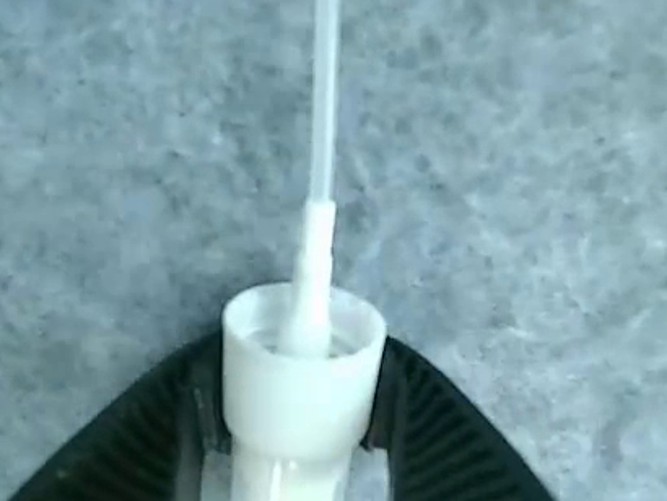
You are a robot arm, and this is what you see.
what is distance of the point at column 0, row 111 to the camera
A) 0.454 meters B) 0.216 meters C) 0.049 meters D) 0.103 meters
D) 0.103 meters

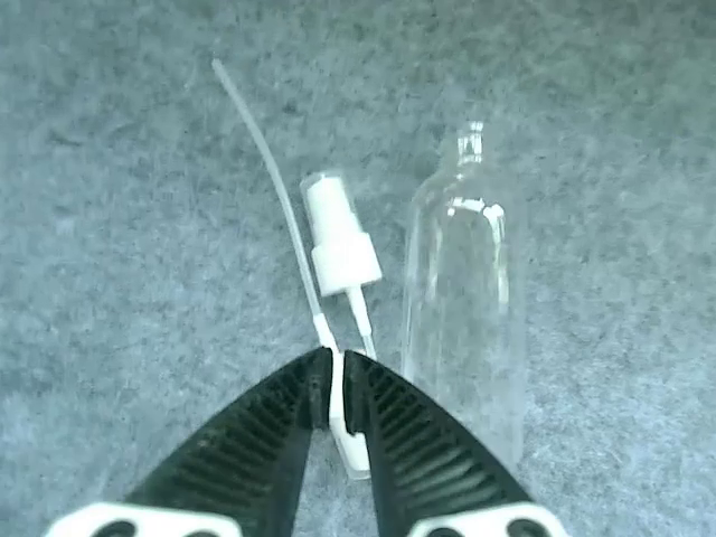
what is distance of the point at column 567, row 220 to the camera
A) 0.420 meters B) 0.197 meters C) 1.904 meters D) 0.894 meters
B) 0.197 meters

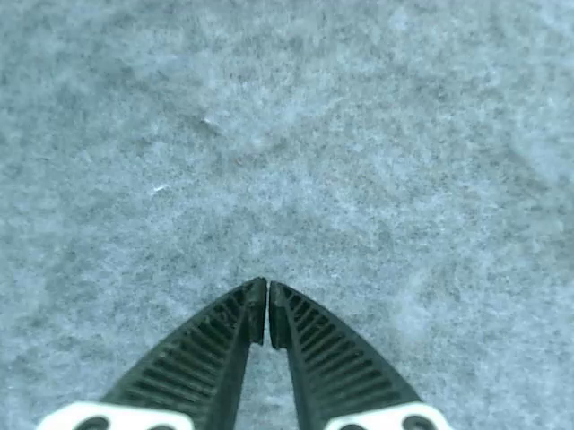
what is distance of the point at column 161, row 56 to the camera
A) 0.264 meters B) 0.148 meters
B) 0.148 meters

